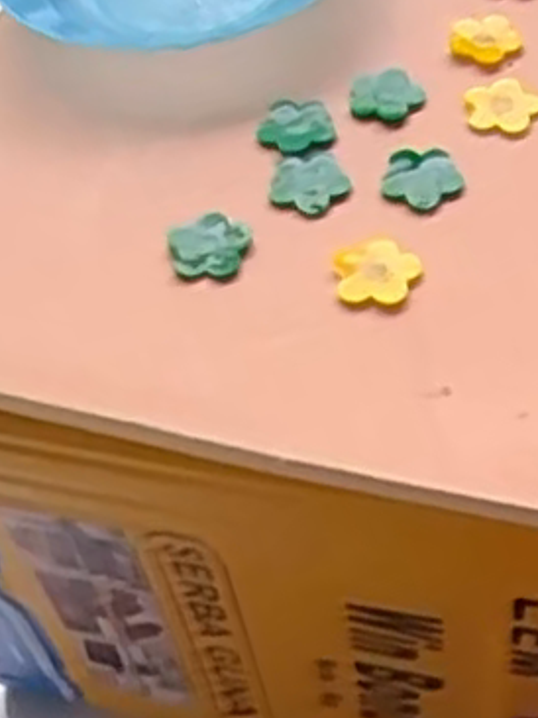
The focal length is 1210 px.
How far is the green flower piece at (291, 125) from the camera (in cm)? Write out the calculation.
Opposite edges: (256, 131), (336, 131)
Real size ≈ 2.4 cm
Size in the image = 336 − 256 = 80 px
Distance = focal length × real size / size in the image = 1210 × 2.4 / 80 = 36.3 cm
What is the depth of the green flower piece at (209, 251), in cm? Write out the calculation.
Opposite edges: (166, 243), (252, 243)
Real size ≈ 2.4 cm
Size in the image = 252 − 166 = 86 px
Distance = focal length × real size / size in the image = 1210 × 2.4 / 86 = 33.8 cm
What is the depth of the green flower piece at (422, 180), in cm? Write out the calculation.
Opposite edges: (380, 183), (465, 183)
Real size ≈ 2.5 cm
Size in the image = 465 − 380 = 85 px
Distance = focal length × real size / size in the image = 1210 × 2.5 / 85 = 35.6 cm
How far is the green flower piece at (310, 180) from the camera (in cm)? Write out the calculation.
Opposite edges: (268, 186), (352, 186)
Real size ≈ 2.4 cm
Size in the image = 352 − 268 = 84 px
Distance = focal length × real size / size in the image = 1210 × 2.4 / 84 = 34.6 cm
